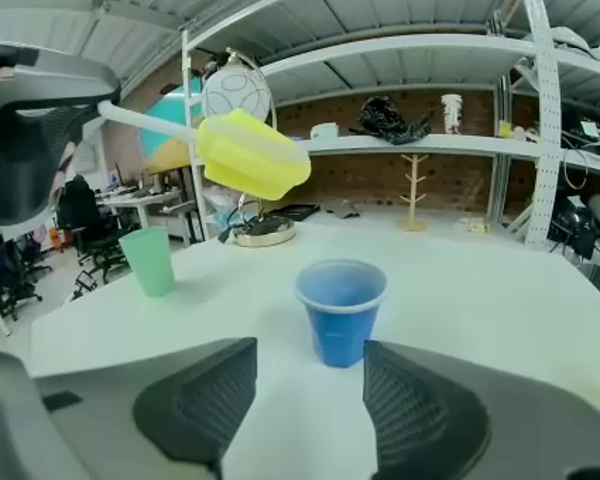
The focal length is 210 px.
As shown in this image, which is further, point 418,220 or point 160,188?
point 160,188

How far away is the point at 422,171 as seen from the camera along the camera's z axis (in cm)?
135.0

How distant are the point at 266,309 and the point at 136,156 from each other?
14.418 ft

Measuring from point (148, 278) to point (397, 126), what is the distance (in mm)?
969

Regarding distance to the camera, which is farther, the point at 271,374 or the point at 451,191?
the point at 451,191

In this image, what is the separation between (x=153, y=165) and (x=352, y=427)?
2828 mm

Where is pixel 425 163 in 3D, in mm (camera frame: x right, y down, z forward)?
(886, -550, 1320)

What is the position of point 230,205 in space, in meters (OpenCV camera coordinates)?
(-0.523, -0.261, 1.569)

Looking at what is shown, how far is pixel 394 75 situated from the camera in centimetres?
104.4

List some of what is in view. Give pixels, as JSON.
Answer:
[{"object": "blue cup", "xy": [340, 308]}]

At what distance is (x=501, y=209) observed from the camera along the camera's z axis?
108.0 centimetres

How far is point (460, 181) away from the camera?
4.066 ft

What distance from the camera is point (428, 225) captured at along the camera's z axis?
102.2 centimetres

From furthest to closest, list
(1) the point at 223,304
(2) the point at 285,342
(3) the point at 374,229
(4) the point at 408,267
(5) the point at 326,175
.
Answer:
(5) the point at 326,175
(3) the point at 374,229
(4) the point at 408,267
(1) the point at 223,304
(2) the point at 285,342

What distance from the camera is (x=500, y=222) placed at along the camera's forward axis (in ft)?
3.619

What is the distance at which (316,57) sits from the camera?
0.821 m

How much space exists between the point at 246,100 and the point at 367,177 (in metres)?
1.395

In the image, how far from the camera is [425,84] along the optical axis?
107.6 cm
